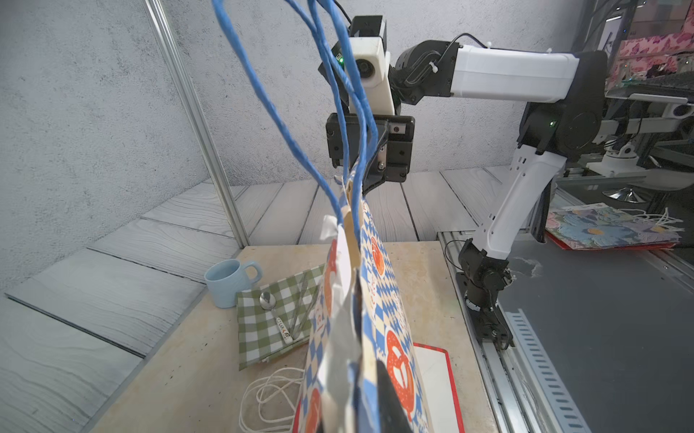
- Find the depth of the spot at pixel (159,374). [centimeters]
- 48.5 centimeters
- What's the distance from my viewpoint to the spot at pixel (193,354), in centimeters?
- 51.8 centimeters
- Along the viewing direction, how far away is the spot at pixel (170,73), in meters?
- 0.633 meters
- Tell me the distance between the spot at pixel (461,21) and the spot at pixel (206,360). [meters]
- 0.906 meters
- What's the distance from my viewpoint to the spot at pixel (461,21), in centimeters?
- 56.3 centimeters
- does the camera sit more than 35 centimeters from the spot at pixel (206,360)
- yes
